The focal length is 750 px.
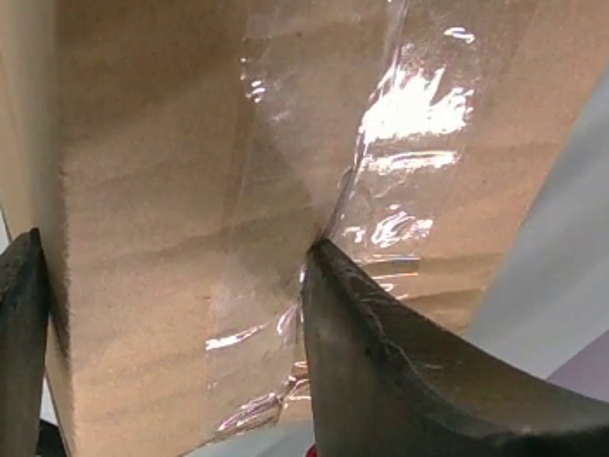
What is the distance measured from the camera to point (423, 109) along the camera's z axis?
0.400 feet

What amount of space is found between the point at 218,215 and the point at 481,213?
0.059 metres

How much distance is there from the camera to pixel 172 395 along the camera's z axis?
5.90 inches

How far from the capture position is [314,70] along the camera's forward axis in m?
0.105

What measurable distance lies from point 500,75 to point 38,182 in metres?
0.077

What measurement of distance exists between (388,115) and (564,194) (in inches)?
15.85

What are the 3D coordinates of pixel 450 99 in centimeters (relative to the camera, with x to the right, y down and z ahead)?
(2.3, -2.1, 12.3)

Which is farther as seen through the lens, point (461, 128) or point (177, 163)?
point (461, 128)

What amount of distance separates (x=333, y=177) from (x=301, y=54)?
2.7cm

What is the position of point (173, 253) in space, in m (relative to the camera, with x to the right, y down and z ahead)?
(-0.021, 0.004, 0.119)

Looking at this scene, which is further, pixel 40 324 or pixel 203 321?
pixel 203 321

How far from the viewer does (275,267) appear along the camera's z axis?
134 millimetres

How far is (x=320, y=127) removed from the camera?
11.4cm

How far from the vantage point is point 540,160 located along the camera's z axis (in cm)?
14.7

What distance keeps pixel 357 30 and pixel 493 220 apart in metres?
0.065

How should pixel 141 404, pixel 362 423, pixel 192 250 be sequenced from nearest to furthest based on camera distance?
pixel 362 423, pixel 192 250, pixel 141 404

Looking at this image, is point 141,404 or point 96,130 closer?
point 96,130

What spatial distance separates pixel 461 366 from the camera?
8.9 cm

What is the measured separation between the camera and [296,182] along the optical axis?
0.120 m

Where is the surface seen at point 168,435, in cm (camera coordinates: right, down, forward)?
(-3.0, 4.4, 16.1)

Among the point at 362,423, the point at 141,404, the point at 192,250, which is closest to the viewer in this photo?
the point at 362,423

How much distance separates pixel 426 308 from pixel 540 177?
3.8 centimetres

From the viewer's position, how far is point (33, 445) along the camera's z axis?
104mm
